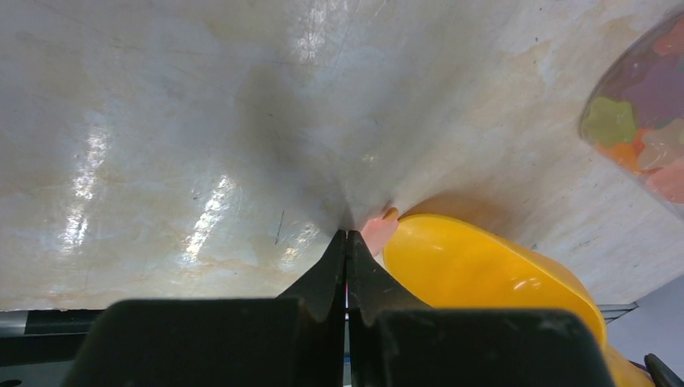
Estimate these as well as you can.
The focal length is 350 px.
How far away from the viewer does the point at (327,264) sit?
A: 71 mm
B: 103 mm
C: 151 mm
B
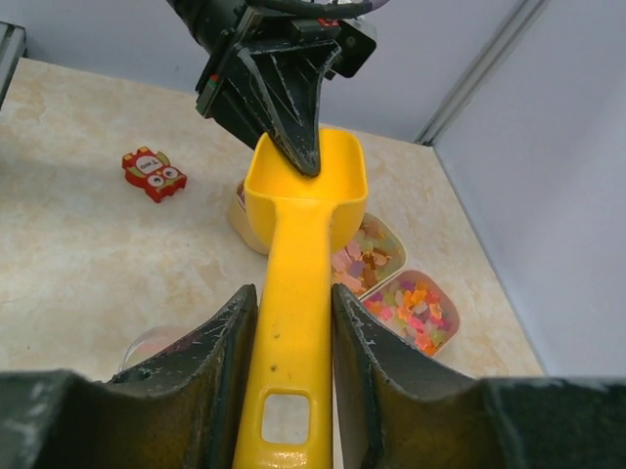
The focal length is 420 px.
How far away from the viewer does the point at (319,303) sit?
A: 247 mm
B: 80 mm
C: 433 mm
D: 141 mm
D
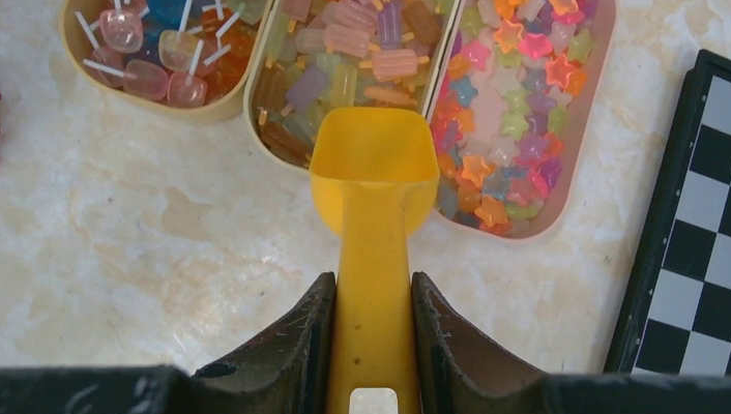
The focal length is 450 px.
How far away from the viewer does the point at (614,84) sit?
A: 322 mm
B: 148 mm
A
